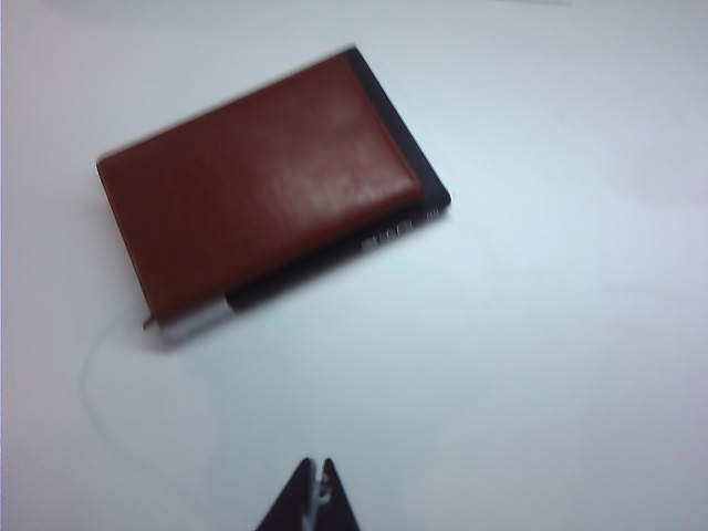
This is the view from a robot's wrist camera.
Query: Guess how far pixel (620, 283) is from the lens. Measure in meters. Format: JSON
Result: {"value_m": 0.393}
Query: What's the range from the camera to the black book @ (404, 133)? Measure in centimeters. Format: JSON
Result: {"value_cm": 42.1}
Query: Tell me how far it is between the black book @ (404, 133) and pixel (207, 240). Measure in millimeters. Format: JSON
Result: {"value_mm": 183}
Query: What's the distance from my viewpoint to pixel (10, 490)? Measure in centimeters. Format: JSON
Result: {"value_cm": 37.7}
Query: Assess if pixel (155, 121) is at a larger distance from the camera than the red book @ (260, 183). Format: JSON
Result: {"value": true}
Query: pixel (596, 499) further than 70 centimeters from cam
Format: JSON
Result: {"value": false}
